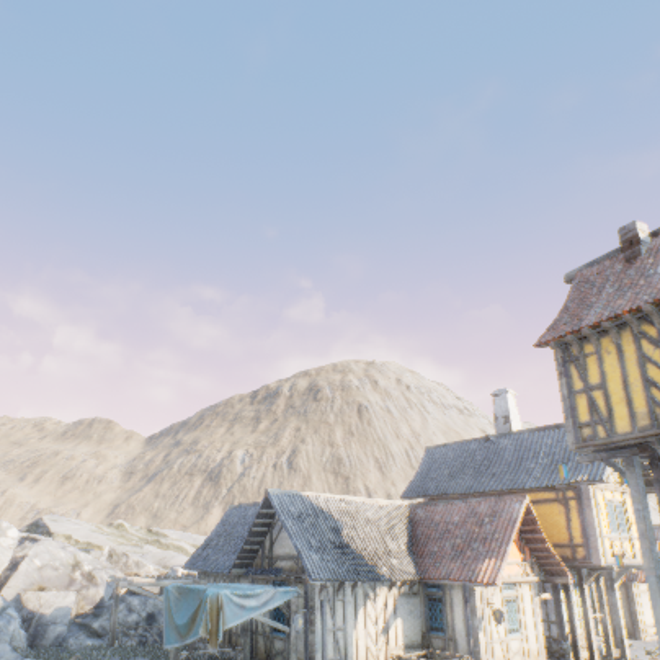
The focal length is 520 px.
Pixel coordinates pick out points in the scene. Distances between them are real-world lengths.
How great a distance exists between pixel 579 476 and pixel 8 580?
25.6 meters

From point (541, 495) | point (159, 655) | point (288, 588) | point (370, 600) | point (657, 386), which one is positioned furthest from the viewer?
point (541, 495)

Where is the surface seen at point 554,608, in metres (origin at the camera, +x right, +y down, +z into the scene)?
(9.09, 11.55, 21.43)

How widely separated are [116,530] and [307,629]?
27.9m

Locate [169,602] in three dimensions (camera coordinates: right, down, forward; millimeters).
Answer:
(-5371, 9086, 16035)

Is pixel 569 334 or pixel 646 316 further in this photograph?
pixel 569 334

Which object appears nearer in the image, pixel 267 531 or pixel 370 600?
pixel 370 600

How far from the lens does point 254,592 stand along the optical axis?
15285mm

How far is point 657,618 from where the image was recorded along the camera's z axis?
12.4 metres

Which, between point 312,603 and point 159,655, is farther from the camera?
point 159,655

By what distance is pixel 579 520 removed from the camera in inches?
836

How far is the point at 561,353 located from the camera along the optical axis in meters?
15.2

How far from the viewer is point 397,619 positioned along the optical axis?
18.2 m

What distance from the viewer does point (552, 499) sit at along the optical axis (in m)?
22.2

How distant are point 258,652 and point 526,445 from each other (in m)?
15.2

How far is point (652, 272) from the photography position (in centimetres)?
1444

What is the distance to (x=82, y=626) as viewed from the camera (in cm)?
2189

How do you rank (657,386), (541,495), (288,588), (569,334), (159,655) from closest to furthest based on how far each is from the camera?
(657,386) < (569,334) < (288,588) < (159,655) < (541,495)

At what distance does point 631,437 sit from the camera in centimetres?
1308

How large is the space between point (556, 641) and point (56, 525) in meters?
32.6

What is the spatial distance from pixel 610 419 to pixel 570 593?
11.8m

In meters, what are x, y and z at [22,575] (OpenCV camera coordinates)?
(-14.93, 11.95, 22.75)

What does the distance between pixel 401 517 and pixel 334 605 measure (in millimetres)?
6301
